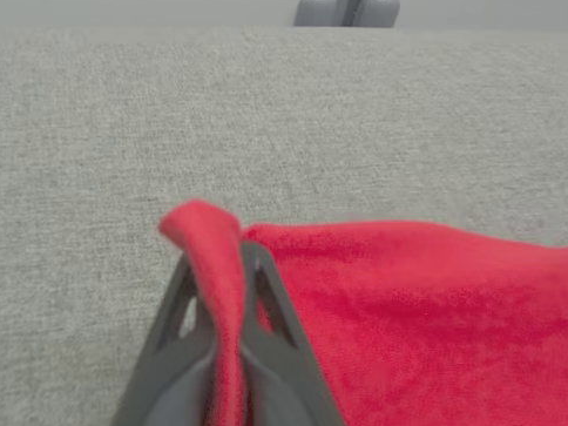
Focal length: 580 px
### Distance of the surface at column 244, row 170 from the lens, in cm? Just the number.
20.4

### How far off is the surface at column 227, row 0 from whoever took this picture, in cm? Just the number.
57.6

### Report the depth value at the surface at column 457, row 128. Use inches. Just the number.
9.6

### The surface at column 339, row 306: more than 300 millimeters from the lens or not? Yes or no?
no

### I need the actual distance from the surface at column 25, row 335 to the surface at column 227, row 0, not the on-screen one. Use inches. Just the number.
19.5

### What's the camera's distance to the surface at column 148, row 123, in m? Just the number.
0.217

